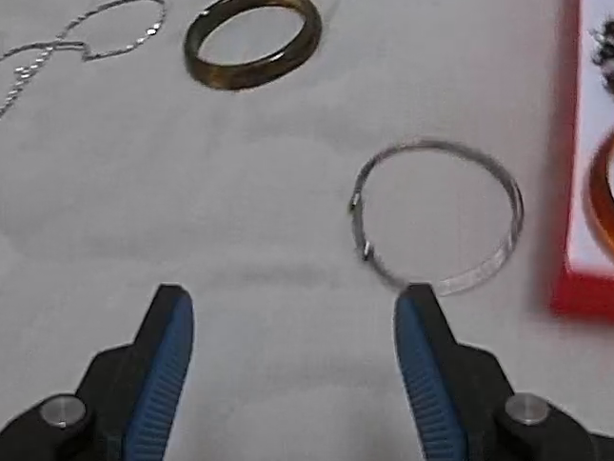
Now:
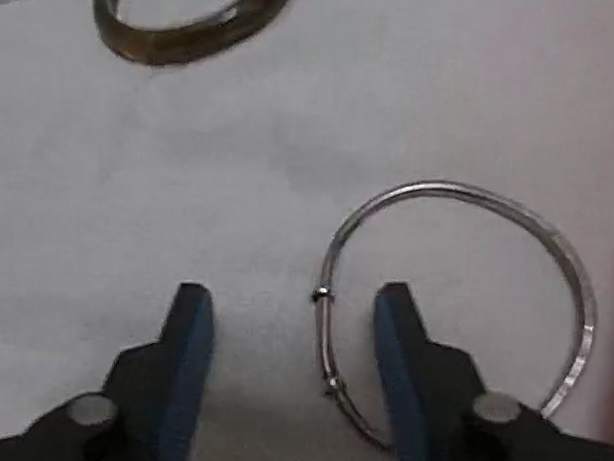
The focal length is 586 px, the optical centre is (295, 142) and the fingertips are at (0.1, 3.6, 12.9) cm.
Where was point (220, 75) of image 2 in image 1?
[278, 91]
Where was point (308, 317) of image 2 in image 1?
[346, 217]
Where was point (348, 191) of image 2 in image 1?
[368, 149]
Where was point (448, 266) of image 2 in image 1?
[432, 188]
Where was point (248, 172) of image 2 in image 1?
[301, 143]
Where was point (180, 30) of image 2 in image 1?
[249, 65]
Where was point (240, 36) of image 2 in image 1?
[290, 68]
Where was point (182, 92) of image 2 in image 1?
[253, 102]
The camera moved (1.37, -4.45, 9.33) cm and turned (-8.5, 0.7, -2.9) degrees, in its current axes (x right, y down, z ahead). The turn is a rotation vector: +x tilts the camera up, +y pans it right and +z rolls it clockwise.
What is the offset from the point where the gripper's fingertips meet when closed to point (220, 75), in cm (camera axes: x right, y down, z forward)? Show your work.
In image 1: (278, 91)
Lens distortion: small
Without the rotation = (278, 91) rotated by (8.5, -0.7, 2.9) degrees = (275, 1)
Parallax in y = 1 − 75 = -74 px
Pixels from centre = 1 − 142 = -141 px
Depth = (focal length × move down − pixels from centre × move ahead) ÷ parallax = (586 × (-4.45) − (-141) × 9.33) ÷ (-74) = (-2607.7 − (-1315.53)) ÷ (-74) = -1292.17 ÷ (-74) = 17.5 cm
Right of the camera = (x − centre x) × depth ÷ focal length = (220 − 295) × 17.5 ÷ 586 = -2.2 cm
Down from the camera = (y − centre y) × depth ÷ focal length = (75 − 142) × 17.5 ÷ 586 = -2.0 cm
Offset = (right, down, depth) − fingertips = (-2.2, -2.0, 17.5) − (0.1, 3.6, 12.9) = (-2.3, -5.6, 4.6) cm
If I closed now, would that point be between the fingertips? no
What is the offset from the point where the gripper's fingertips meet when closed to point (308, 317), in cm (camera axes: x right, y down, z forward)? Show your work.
In image 1: (346, 217)
Lens distortion: small
Without the rotation = (346, 217) rotated by (8.5, -0.7, 2.9) degrees = (337, 132)
Parallax in y = 132 − 317 = -185 px
Pixels from centre = 132 − 142 = -10 px
Depth = (focal length × move down − pixels from centre × move ahead) ÷ parallax = (586 × (-4.45) − (-10) × 9.33) ÷ (-185) = (-2607.7 − (-93.3)) ÷ (-185) = -2514.4 ÷ (-185) = 13.6 cm
Right of the camera = (x − centre x) × depth ÷ focal length = (308 − 295) × 13.6 ÷ 586 = 0.3 cm
Down from the camera = (y − centre y) × depth ÷ focal length = (317 − 142) × 13.6 ÷ 586 = 4.1 cm
Offset = (right, down, depth) − fingertips = (0.3, 4.1, 13.6) − (0.1, 3.6, 12.9) = (0.2, 0.5, 0.7) cm
If I closed now, would that point be between the fingertips? maybe
